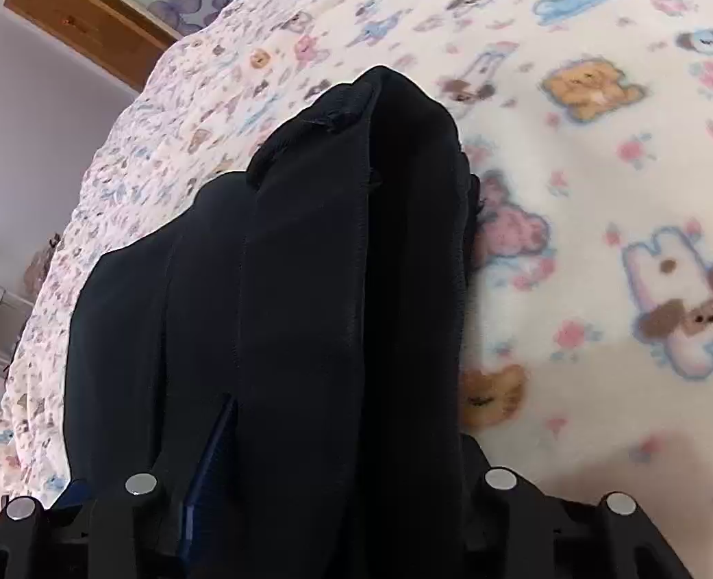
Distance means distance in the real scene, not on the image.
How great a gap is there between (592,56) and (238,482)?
0.181 m

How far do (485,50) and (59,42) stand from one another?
3.666 metres

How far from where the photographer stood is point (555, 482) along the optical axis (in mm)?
82

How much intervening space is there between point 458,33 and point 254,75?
25.7 cm

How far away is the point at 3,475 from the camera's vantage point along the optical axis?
1.506 feet

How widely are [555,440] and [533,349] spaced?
2.5 cm

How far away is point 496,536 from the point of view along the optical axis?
0.064 m

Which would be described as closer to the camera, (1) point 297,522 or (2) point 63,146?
(1) point 297,522

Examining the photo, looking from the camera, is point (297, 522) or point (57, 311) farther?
point (57, 311)

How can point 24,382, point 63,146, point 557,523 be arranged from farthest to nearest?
point 63,146 → point 24,382 → point 557,523

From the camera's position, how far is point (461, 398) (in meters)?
0.110

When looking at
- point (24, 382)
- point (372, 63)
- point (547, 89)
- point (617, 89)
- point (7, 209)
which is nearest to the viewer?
point (617, 89)

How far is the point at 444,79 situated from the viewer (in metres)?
0.179

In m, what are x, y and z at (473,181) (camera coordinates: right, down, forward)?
(0.040, -0.036, 0.136)

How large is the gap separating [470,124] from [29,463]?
68.9 centimetres

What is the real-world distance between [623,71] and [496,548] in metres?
0.147

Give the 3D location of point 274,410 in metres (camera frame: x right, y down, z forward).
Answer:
(-0.019, 0.028, 0.094)

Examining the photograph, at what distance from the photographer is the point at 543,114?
131mm

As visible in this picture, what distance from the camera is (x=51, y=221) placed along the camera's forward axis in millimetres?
2125

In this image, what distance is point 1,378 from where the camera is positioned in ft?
5.179

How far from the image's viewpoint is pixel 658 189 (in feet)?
0.299

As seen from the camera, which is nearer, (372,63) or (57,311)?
(372,63)

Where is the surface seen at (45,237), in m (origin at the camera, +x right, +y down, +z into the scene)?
(-1.899, -0.334, 2.079)
